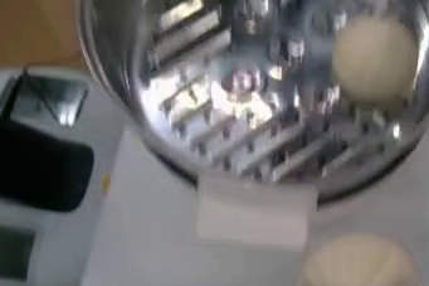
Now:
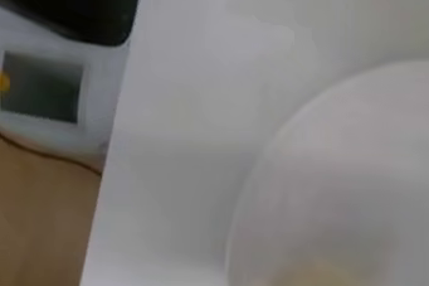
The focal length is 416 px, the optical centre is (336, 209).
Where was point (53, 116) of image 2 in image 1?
[3, 275]
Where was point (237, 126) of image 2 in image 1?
out of view
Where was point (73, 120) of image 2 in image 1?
[23, 277]
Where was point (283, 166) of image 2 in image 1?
out of view
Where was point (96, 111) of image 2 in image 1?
[45, 269]
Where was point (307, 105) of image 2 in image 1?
out of view
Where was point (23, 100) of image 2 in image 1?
out of view
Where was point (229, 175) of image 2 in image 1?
out of view
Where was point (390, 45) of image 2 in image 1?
out of view
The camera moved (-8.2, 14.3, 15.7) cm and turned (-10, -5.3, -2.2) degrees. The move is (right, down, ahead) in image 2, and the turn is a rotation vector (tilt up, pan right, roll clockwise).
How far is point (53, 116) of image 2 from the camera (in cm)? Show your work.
Match in image 1: (3, 275)
Lens distortion: too large to triangulate
Depth by eye ~ 84.1 cm
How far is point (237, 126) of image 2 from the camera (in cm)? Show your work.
Match in image 1: out of view, so can't triangulate
Depth by eye ~ 33.2 cm
